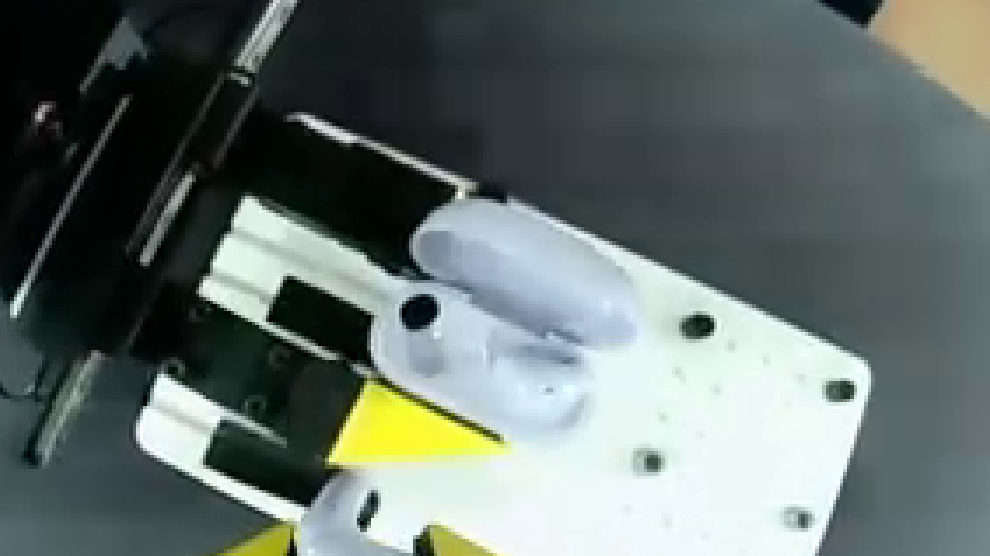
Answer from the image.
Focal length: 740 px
[request] Would taping a card over the right half of the image leave the board located at (708, 470) mostly uncovered?
A) no
B) yes
[reply] A)
[request] If this photo were mirrored left to right, would the part of the board located at (708, 470) end up on the left half?
A) yes
B) no
[reply] A)
